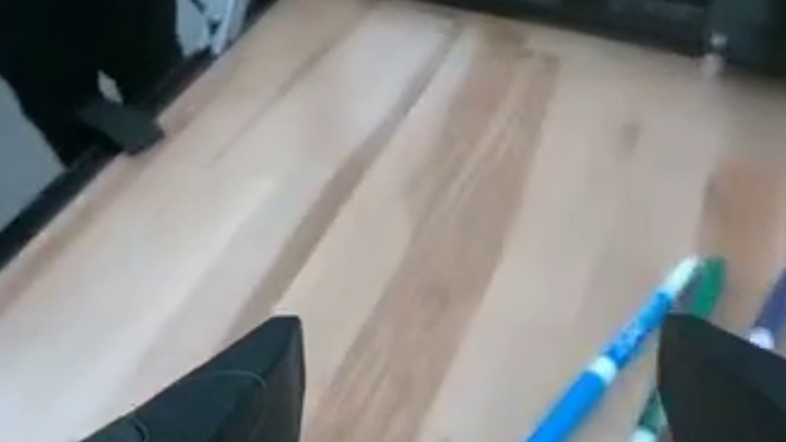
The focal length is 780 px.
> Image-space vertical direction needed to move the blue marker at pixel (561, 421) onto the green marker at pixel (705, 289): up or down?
up
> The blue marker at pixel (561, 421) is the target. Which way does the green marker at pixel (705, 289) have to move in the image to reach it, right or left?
left
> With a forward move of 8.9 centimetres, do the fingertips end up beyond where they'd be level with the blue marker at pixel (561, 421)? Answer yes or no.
no
